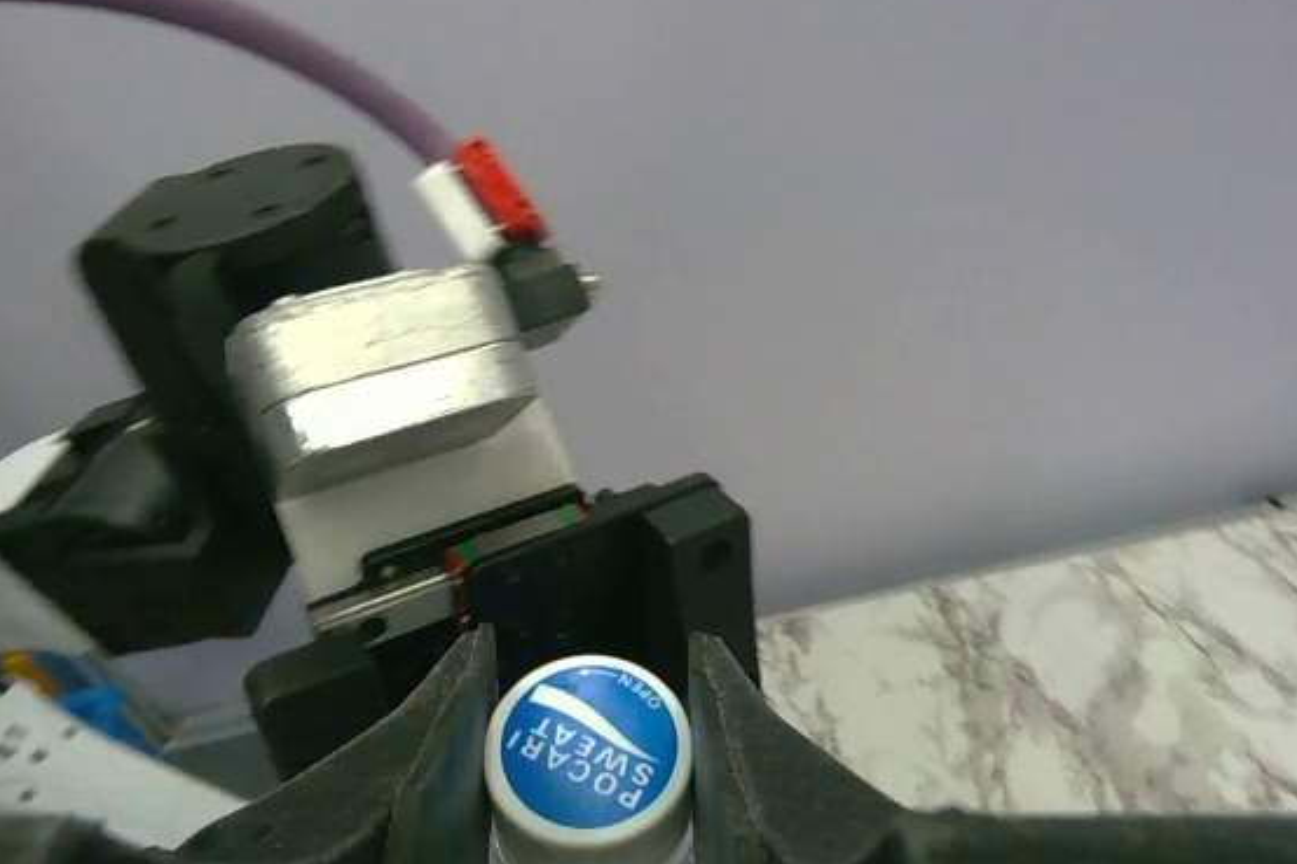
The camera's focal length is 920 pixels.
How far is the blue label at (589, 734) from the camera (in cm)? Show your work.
True span ≈ 2.1 cm
Opposite edges: (589, 668), (589, 827)
Span in pixels = 827 - 668 = 159 px
Distance from the camera = focal length × true span / span in pixels = 920 × 2.1 / 159 = 12.2 cm
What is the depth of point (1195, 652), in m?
0.662
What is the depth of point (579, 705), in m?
0.118
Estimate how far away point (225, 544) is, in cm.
26.4
